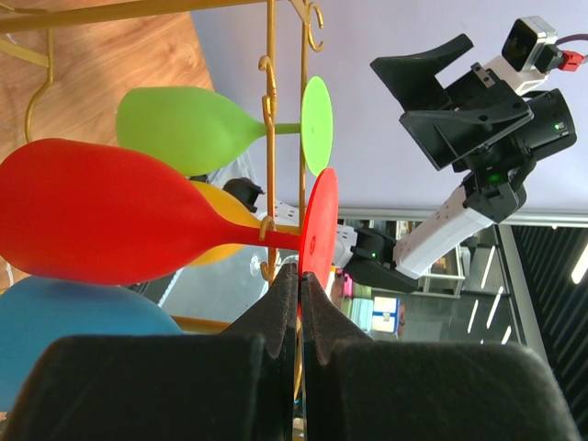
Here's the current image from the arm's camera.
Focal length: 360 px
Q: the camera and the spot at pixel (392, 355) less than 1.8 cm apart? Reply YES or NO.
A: NO
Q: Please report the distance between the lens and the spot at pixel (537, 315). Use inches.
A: about 153.4 in
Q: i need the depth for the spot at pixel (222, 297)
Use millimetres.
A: about 866 mm
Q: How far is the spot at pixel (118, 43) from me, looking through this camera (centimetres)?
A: about 51.8 cm
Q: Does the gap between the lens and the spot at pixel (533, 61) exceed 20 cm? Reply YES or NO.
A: YES
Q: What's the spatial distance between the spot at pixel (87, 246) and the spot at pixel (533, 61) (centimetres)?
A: about 44.1 cm
